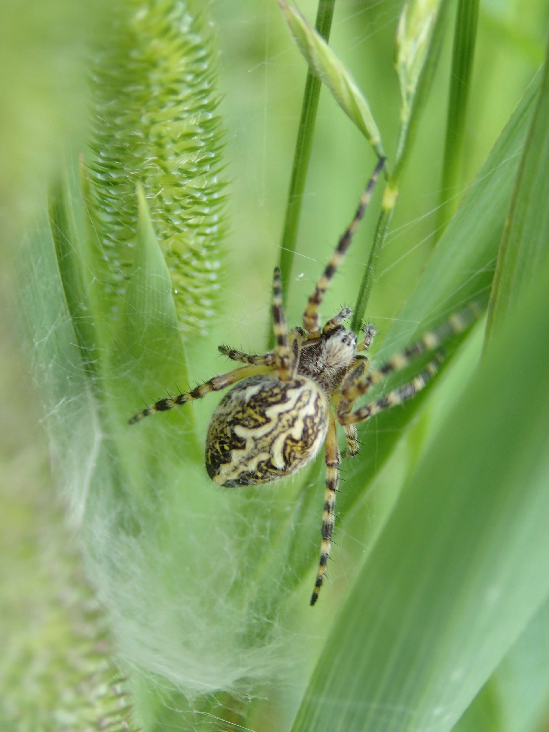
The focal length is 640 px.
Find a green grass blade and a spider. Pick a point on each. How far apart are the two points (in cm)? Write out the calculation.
Green grass blade: at (416, 317), depth: about 3.7 cm
Spider: at (305, 392), depth: about 5.1 cm
Difference in the image plane: about 0.8 cm
Depth difference = 5.1 - 3.7 = 1.4 cm
Straight-line distance = sqrt(difference in the image plane^2 + depth difference^2) = sqrt(0.8^2 + 1.4^2) = 1.6 cm
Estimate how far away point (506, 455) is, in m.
0.022
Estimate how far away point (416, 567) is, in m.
0.024
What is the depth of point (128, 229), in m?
0.039
